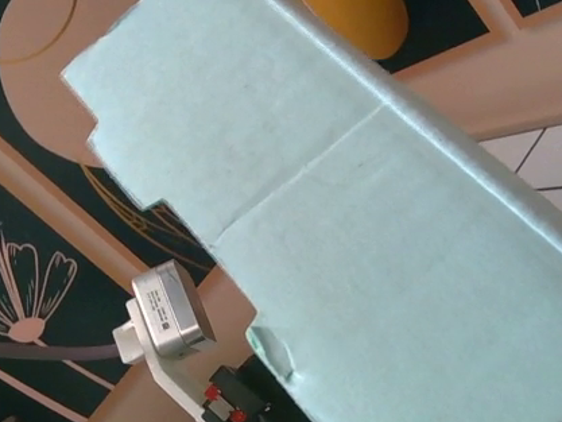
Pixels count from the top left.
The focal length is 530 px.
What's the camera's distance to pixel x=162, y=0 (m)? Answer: It's roughly 0.096m from the lens.
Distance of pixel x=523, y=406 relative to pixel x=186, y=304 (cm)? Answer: Around 19.2cm.
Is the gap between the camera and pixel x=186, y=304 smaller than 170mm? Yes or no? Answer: No
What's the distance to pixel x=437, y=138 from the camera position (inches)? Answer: Pixel x=437, y=138 sits about 3.2in away.
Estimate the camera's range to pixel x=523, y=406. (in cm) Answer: It's 6.6cm away.
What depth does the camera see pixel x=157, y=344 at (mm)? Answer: Pixel x=157, y=344 sits about 235mm away.
